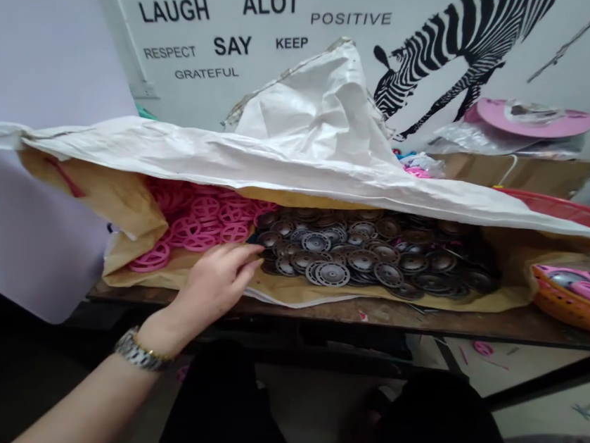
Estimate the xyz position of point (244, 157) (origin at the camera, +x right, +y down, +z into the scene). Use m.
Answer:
(-0.065, -0.107, 0.282)

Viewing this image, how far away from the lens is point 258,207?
0.61m

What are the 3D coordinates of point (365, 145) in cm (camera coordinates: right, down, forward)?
(20.8, -30.2, 68.0)

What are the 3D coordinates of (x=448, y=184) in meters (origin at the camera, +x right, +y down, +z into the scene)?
(0.194, -0.062, 0.291)

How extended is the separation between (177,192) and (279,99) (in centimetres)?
55.9

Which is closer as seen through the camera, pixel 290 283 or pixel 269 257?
pixel 290 283

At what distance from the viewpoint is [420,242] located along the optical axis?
454 mm

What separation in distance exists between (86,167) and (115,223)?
0.355 ft

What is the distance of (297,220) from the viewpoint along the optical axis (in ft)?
1.66

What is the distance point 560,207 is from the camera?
62.1 cm

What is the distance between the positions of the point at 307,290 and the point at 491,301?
290 millimetres

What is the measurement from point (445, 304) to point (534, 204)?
642mm

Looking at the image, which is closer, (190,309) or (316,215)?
(190,309)

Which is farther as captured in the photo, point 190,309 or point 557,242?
point 557,242

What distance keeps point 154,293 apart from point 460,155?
4.245ft

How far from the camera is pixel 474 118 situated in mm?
1071

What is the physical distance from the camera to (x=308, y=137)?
633 mm

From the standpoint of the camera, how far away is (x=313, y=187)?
0.919 feet

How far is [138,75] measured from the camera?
3.630 ft

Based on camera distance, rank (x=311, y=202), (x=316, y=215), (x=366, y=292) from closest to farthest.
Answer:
1. (x=366, y=292)
2. (x=311, y=202)
3. (x=316, y=215)

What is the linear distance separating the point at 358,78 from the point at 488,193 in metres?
0.53

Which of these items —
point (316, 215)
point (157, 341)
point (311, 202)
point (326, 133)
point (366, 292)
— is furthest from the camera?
point (326, 133)

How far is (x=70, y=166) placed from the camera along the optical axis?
28.4 cm
